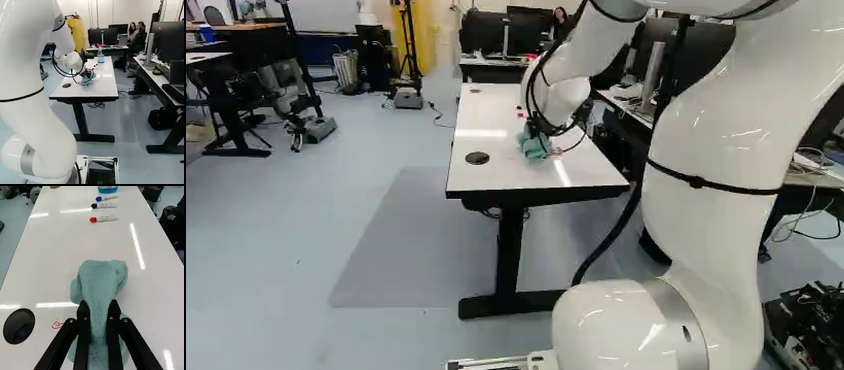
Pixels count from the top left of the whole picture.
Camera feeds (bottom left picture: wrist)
So which is further, the green towel at x=100, y=278 or point x=53, y=221?
Answer: Point x=53, y=221
Is the camera more than 200 millimetres away from the small red scribble at x=57, y=324? Answer yes or no.
Answer: Yes
Depth of the round black grommet at x=18, y=326 from the viewer in millimeters? No need to be exact. Write numbers in words.
Answer: Two hundred forty-seven millimetres
